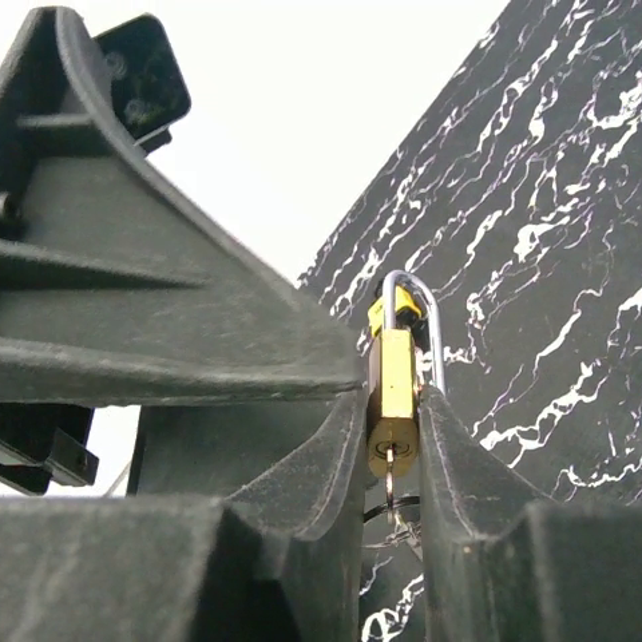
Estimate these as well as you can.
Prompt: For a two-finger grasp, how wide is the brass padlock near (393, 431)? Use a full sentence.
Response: The span of the brass padlock near (393, 431) from edge to edge is 1.1 cm.

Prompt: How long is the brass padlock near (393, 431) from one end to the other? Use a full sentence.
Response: The maximum extent of the brass padlock near (393, 431) is roughly 3.6 cm.

